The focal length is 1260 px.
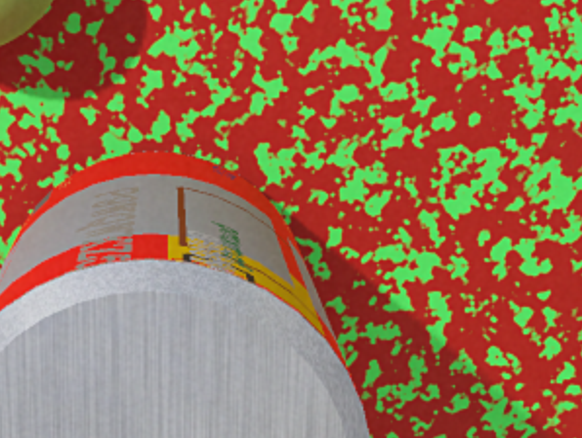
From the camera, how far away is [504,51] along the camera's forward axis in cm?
30.4

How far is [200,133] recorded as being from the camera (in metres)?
0.301

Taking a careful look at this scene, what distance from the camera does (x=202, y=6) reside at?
0.295 m

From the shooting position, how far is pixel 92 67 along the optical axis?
295 mm

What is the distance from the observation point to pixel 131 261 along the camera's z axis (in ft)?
0.648

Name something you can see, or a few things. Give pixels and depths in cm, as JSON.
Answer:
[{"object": "can", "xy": [151, 423], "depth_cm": 19.9}]

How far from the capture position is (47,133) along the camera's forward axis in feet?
0.976

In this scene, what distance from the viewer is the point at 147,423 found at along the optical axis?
0.199 meters

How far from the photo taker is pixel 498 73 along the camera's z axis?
305mm

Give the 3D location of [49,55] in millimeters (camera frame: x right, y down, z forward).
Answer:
(-56, -38, 294)
